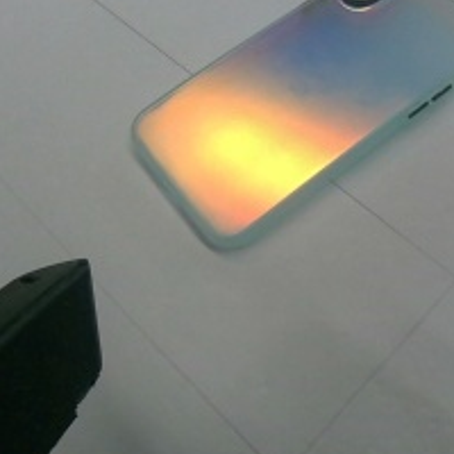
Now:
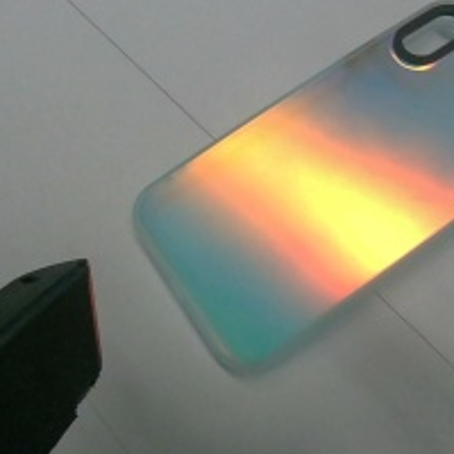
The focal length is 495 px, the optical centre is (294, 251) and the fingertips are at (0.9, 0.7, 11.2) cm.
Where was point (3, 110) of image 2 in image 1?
[17, 66]
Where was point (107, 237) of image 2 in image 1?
[111, 158]
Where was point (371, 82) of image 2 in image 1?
[322, 23]
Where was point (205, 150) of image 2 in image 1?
[186, 82]
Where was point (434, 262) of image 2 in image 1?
[380, 157]
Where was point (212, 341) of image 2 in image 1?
[201, 226]
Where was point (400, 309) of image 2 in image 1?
[355, 195]
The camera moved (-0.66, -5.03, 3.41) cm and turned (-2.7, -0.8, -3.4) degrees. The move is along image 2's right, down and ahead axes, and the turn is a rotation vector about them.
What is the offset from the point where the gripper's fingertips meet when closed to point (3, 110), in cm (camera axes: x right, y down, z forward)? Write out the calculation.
In image 1: (17, 66)
Lens distortion: small
Corrected for the turn = (17, 66) rotated by (2.7, 0.8, 3.4) degrees = (33, 24)
Disparity in y = 24 − 110 = -86 px
Pixels from centre = 24 − 251 = -227 px
Depth = (focal length × move down − pixels from centre × move ahead) / disparity = (495 × (-5.03) − (-227) × 3.41) / (-86) = (-2489.85 − (-774.07)) / (-86) = -1715.78 / (-86) = 20.0 cm
Right of the camera ≈ -11.9 cm
Down from the camera ≈ -5.8 cm
From the fingertips = (right, down, depth) − fingertips = (-11.9, -5.8, 20.0) − (0.9, 0.7, 11.2) = (-12.8, -6.5, 8.8) cm
Between the fingers? no
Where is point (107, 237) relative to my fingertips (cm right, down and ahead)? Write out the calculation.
In image 1: (111, 158)
Lens distortion: small
Corrected for the turn = (111, 158) rotated by (2.7, 0.8, 3.4) degrees = (123, 124)
Disparity in y = 124 − 237 = -113 px
Pixels from centre = 124 − 251 = -127 px
Depth = (focal length × move down − pixels from centre × move ahead) / disparity = (495 × (-5.03) − (-127) × 3.41) / (-113) = (-2489.85 − (-433.07)) / (-113) = -2056.78 / (-113) = 18.2 cm
Right of the camera = (x − centre x) × depth / focal length = (107 − 294) × 18.2 / 495 = -6.9 cm
Down from the camera = (y − centre y) × depth / focal length = (237 − 251) × 18.2 / 495 = -0.5 cm
From the fingertips = (right, down, depth) − fingertips = (-6.9, -0.5, 18.2) − (0.9, 0.7, 11.2) = (-7.8, -1.2, 7.0) cm
Between the fingers? no
